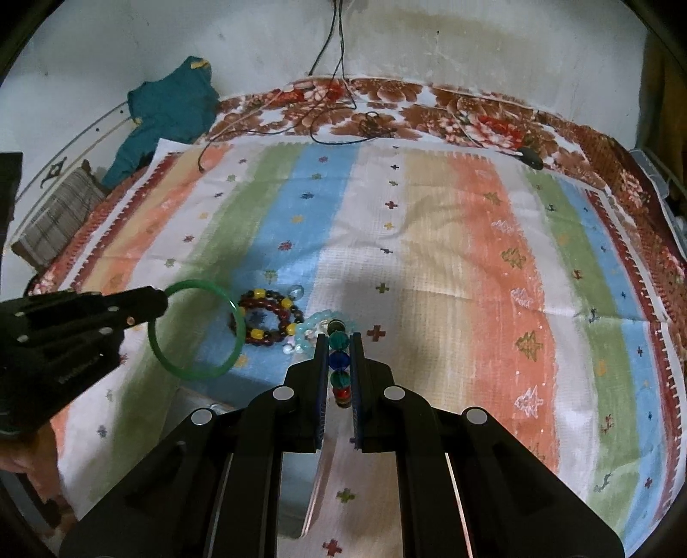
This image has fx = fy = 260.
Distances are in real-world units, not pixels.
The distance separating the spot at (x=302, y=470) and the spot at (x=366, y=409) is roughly 19.3 cm.
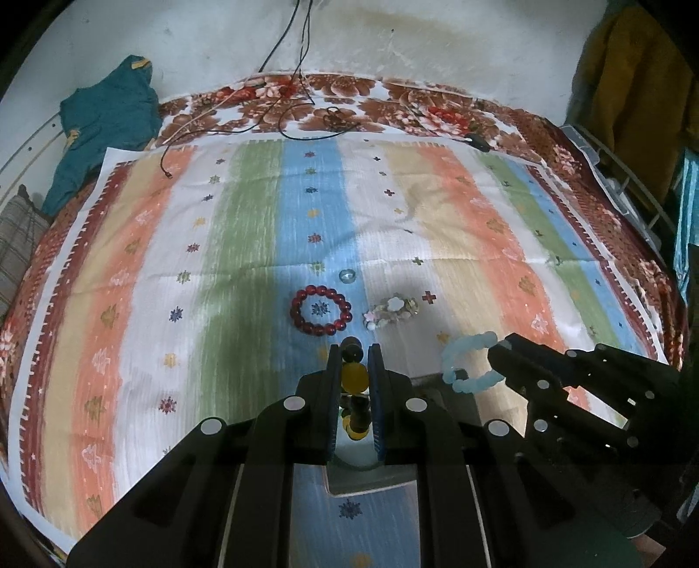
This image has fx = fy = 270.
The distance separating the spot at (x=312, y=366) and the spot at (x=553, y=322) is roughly 37.8 cm.
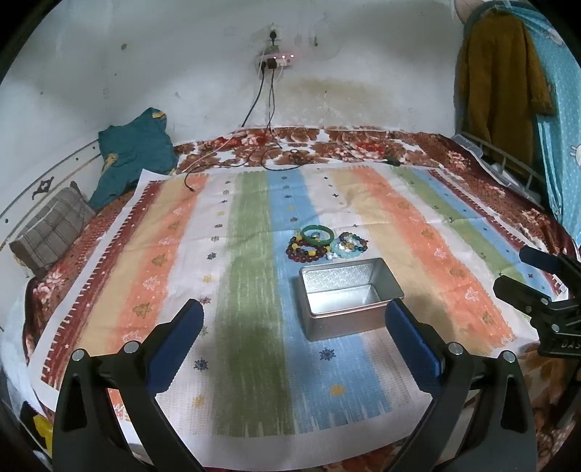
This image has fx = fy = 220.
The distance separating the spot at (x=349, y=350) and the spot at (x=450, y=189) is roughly 80.7 cm.
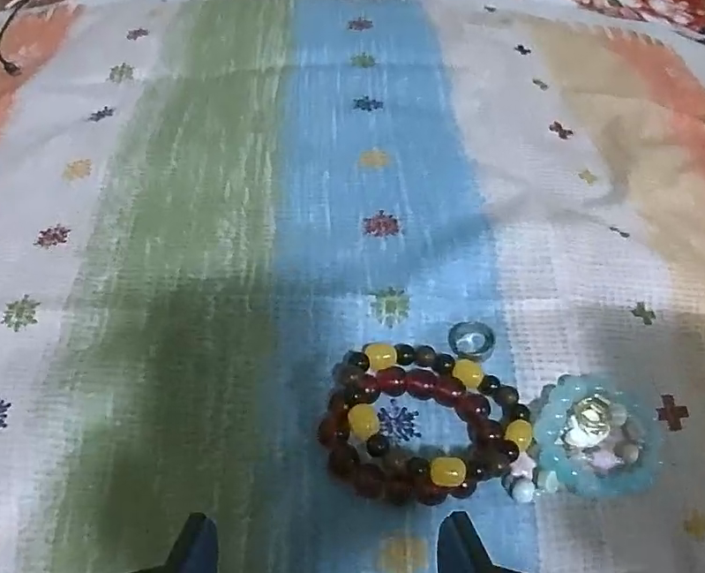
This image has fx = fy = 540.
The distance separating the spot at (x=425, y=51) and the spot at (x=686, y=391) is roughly 32.1 cm.
